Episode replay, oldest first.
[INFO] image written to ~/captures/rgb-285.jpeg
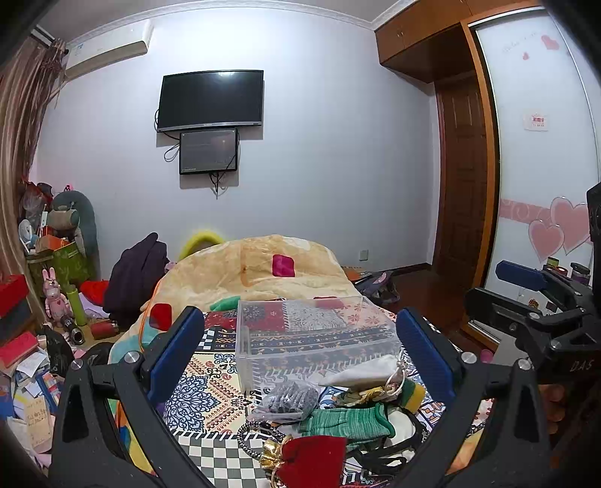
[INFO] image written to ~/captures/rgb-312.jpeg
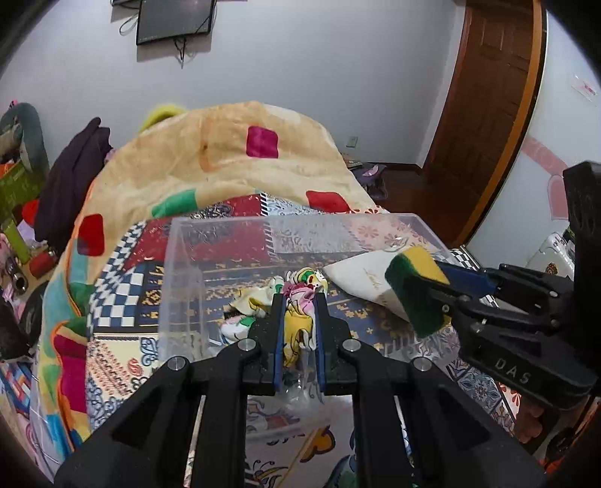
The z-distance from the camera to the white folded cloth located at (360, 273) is 23 cm.
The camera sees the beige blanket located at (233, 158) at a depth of 50 cm.
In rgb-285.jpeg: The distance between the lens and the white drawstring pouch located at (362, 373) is 22 cm.
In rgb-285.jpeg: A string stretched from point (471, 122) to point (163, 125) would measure 244 cm.
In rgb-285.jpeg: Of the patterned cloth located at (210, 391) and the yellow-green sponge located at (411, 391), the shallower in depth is the yellow-green sponge.
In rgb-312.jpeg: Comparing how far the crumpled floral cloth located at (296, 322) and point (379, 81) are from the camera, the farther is point (379, 81).
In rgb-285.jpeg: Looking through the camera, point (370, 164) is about 178 cm away.
